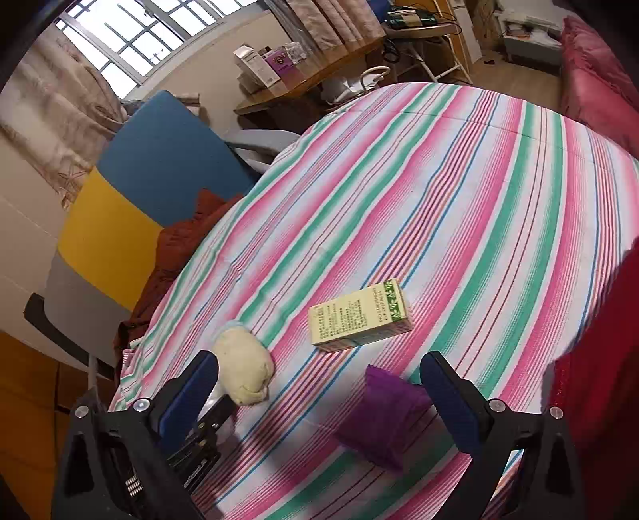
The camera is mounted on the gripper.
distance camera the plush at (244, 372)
19.2 centimetres.
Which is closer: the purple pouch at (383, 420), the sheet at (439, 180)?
The purple pouch.
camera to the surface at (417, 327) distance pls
17.2 centimetres.
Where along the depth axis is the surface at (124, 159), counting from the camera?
59.2 centimetres.
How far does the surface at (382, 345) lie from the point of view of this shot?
18.0 centimetres.
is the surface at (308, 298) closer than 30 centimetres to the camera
Yes.
